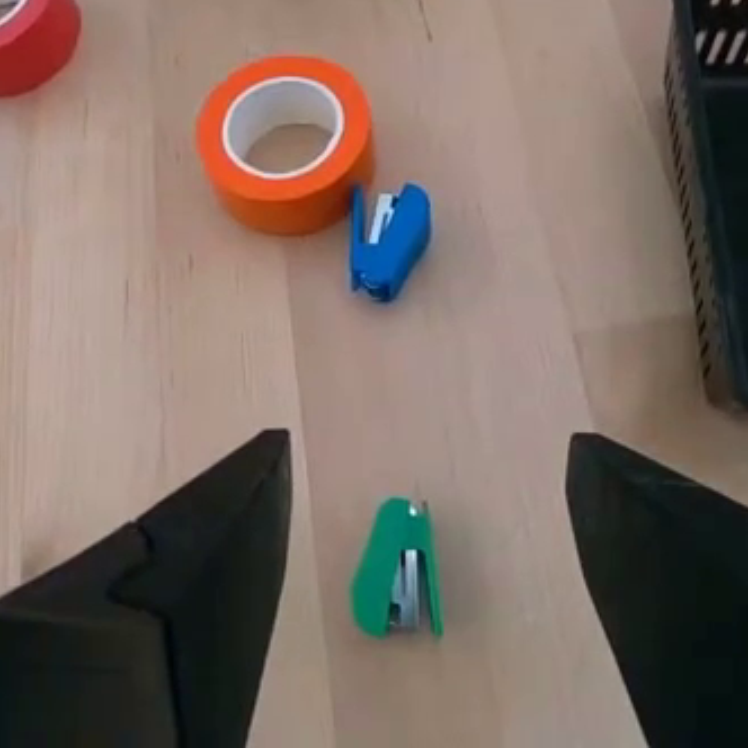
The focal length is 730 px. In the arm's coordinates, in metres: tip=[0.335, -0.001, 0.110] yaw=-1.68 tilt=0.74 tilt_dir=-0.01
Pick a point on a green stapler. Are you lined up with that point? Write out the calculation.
Green stapler: at (399, 568)
Going straight down, the gripper lands at: (443, 548)
Offset right in the picture ≈ -0.012 m
Offset up in the picture ≈ -0.007 m
Picture right, in the arm's axes = (cos(yaw), sin(yaw)) = (cos(-1.68), sin(-1.68)) = (-0.109, -0.994)
Picture up, in the arm's axes = (-sin(yaw), cos(yaw)) = (0.994, -0.109)
Move = offset right * picture right + offset up * picture up = -0.012 * (-0.109, -0.994) + (-0.007) * (0.994, -0.109) = (-0.006, 0.013) m
New position = tip + move = (0.335, -0.001) + (-0.006, 0.013) = (0.329, 0.012) m
Length of the move = sqrt((-0.006)^2 + 0.013^2) = 0.014 m
Lined up (within 0.02 m)? 0.014 < 0.02, so yes
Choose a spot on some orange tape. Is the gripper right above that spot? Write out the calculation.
Orange tape: at (287, 140)
Going straight down, the gripper lands at: (443, 548)
Offset right in the picture ≈ -0.054 m
Offset up in the picture ≈ 0.149 m
Picture right, in the arm's axes = (cos(yaw), sin(yaw)) = (cos(-1.68), sin(-1.68)) = (-0.109, -0.994)
Picture up, in the arm's axes = (-sin(yaw), cos(yaw)) = (0.994, -0.109)
Move = offset right * picture right + offset up * picture up = -0.054 * (-0.109, -0.994) + 0.149 * (0.994, -0.109) = (0.154, 0.037) m
New position = tip + move = (0.335, -0.001) + (0.154, 0.037) = (0.489, 0.036) m
Length of the move = sqrt(0.154^2 + 0.037^2) = 0.158 m
Lined up (within 0.02 m)? 0.158 >= 0.02, so no
